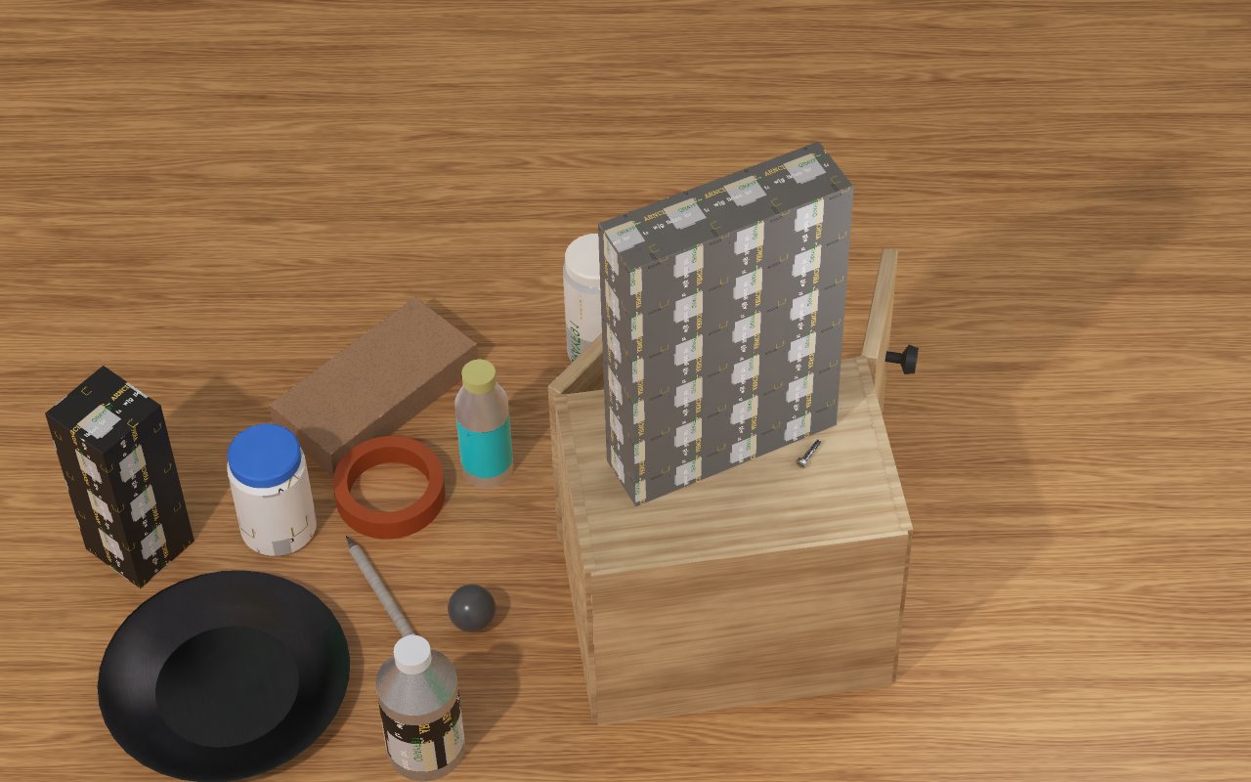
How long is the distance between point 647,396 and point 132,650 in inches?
22.52

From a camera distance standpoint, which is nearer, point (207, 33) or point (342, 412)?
point (342, 412)

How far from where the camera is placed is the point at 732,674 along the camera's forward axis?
7.272 feet

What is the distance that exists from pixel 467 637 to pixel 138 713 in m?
0.29

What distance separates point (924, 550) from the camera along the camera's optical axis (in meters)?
2.36

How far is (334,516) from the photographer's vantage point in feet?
7.86

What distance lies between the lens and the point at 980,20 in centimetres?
280.5

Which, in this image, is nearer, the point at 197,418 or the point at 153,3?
the point at 197,418

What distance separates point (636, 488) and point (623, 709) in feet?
0.78

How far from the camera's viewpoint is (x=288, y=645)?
90.54 inches

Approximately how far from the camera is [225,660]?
2.29 m

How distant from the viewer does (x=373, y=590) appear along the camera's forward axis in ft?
7.67

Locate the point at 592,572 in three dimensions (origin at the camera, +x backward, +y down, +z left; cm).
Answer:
(-207.6, 14.5, 2.6)

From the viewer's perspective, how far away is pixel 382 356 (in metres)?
2.47

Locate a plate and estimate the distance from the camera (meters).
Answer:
(224, 675), 2.282 meters

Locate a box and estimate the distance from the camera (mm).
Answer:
(374, 383), 2449 mm

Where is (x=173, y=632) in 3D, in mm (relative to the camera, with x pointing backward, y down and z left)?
(-2306, 215, 401)

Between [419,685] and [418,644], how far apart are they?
0.03 meters

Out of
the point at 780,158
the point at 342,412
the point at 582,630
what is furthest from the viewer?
the point at 342,412
